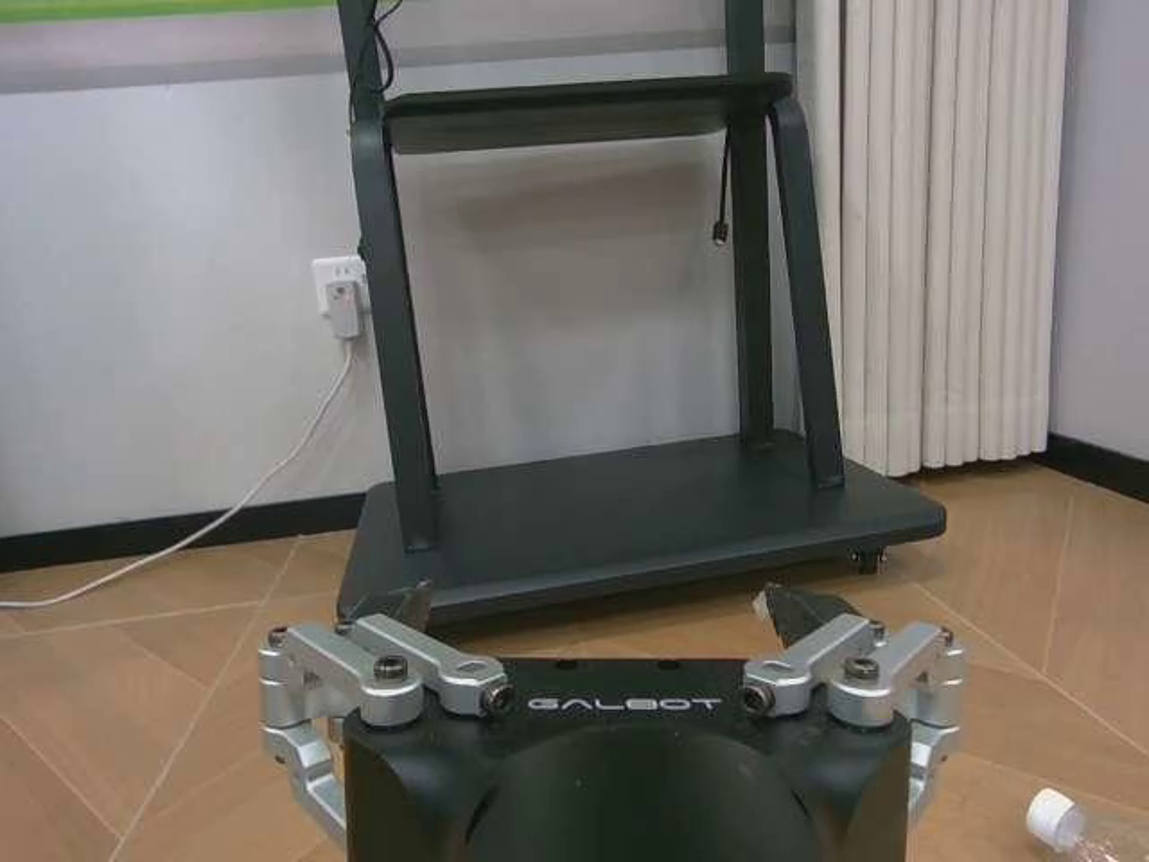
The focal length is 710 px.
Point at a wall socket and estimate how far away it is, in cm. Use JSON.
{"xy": [329, 270], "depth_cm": 106.3}
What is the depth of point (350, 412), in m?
1.125
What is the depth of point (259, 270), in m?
1.057
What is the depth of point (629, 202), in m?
1.103
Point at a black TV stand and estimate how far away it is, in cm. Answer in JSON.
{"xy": [516, 537], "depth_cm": 85.2}
